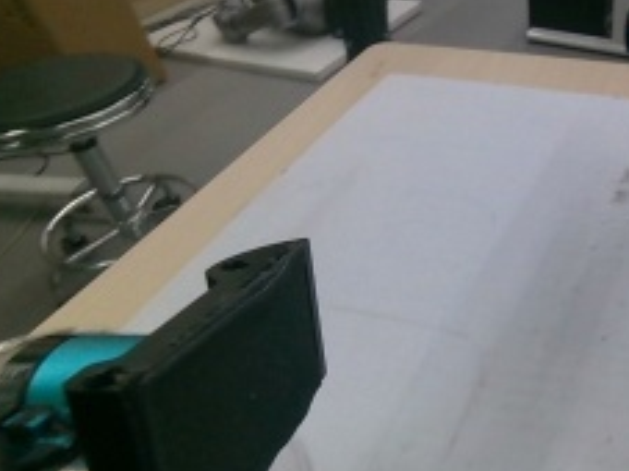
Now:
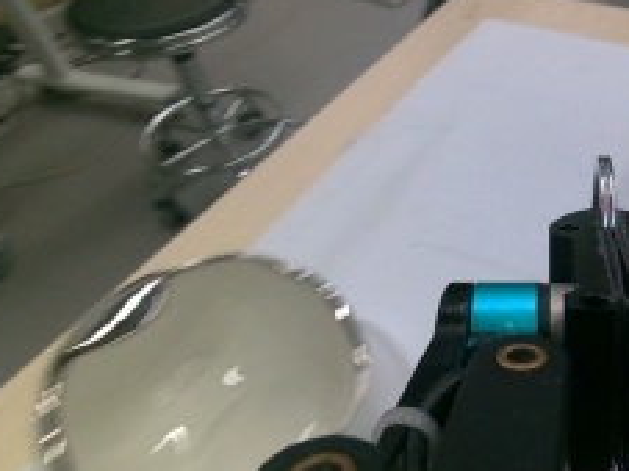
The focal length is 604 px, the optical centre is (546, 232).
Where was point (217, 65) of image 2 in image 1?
[127, 154]
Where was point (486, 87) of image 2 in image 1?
[387, 139]
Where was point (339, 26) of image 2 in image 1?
[260, 106]
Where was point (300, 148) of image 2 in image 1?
[186, 218]
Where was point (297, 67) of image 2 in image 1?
[217, 150]
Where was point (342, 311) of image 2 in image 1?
hidden
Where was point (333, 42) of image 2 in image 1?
[255, 122]
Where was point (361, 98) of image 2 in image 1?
[255, 162]
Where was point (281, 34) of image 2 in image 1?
[199, 118]
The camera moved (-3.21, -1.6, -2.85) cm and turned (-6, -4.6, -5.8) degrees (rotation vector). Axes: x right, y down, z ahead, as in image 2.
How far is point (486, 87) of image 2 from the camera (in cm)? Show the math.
Match in image 1: (387, 139)
Lens distortion: small
With the camera's turn undone = (387, 139) rotated by (6, 4.6, 5.8) degrees = (448, 62)
Disparity in x = 448 − 486 = -38 px
Pixels from centre = 448 − 546 = -98 px
Depth = (focal length × move right − pixels from centre × move ahead) / disparity = (604 × (-3.21) − (-98) × (-2.85)) / (-38) = (-1938.84 − 279.3) / (-38) = -2218.14 / (-38) = 58.4 cm
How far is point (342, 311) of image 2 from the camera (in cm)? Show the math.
Match in image 1: hidden, so can't triangulate
Estimated depth ≈ 29.8 cm
